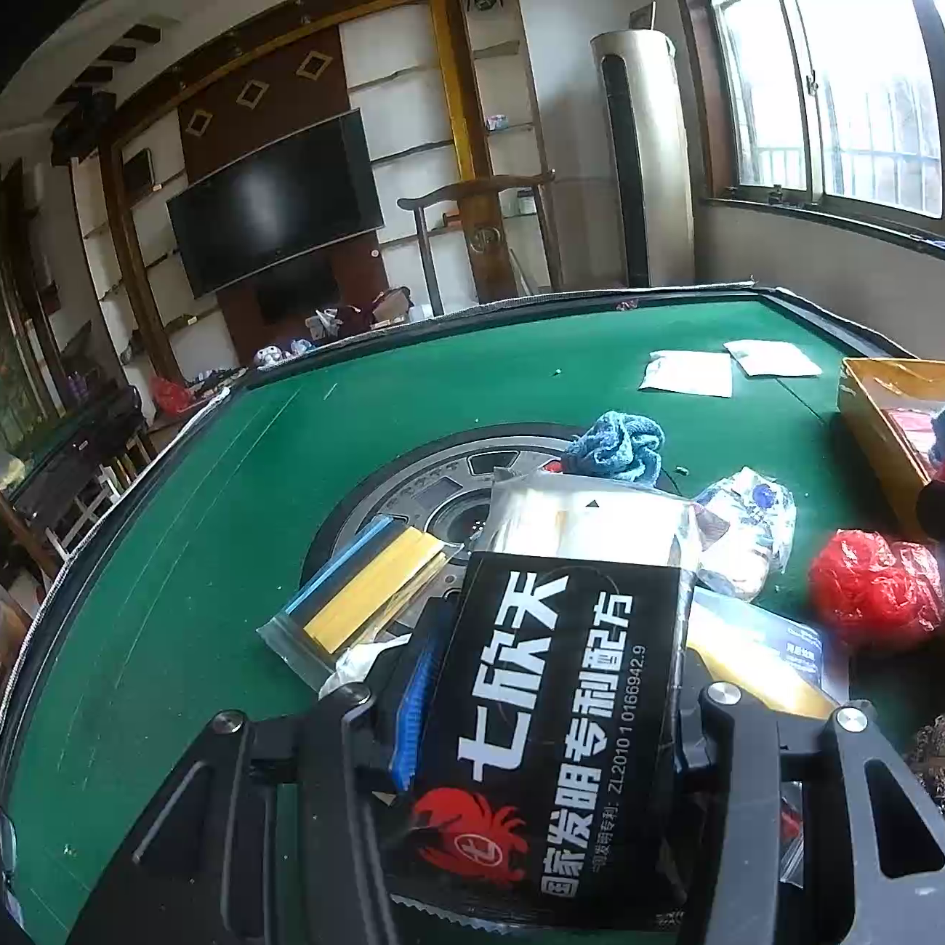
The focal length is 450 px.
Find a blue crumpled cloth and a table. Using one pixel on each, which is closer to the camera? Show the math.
Blue crumpled cloth: at (616, 448), depth ≈ 23.7 cm
Table: at (180, 524), depth ≈ 30.6 cm
Depths: 23.7 < 30.6
Answer: blue crumpled cloth
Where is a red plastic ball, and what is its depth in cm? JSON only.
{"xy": [871, 589], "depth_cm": 14.3}
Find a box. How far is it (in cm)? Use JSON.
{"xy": [878, 444], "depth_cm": 22.4}
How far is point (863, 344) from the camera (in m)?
0.39
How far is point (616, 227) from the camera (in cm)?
198.1
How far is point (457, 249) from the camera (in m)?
2.08
